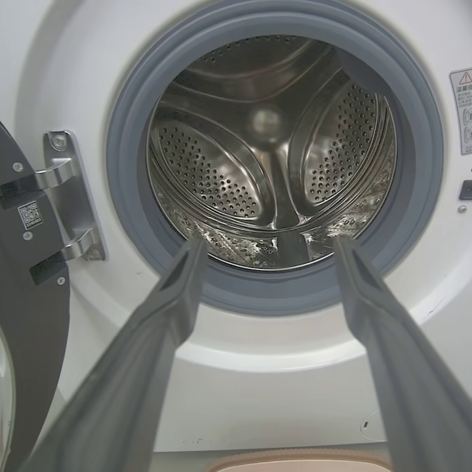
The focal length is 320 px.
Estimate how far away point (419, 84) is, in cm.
28.9
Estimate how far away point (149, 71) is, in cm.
27.8
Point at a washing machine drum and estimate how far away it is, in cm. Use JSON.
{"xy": [292, 162], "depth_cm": 70.8}
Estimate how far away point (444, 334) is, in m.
0.42
